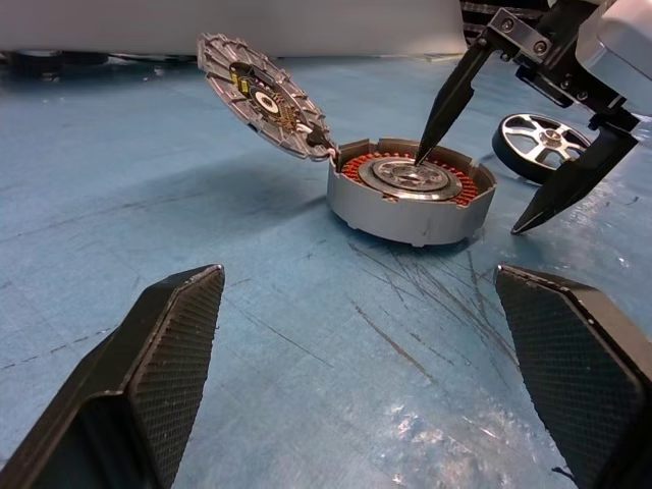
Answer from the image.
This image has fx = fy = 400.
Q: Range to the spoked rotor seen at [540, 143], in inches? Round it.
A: About 13 inches from the camera.
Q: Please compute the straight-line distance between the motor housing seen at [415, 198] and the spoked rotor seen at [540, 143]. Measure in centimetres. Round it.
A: 19 centimetres or so.
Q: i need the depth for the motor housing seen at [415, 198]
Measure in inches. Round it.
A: Roughly 8 inches from the viewpoint.
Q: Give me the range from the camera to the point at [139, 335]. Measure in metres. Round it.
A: I'd estimate 0.07 metres.
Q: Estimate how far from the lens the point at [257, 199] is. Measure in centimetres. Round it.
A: I'd say 25 centimetres.
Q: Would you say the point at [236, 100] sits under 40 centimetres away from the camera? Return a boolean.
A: True
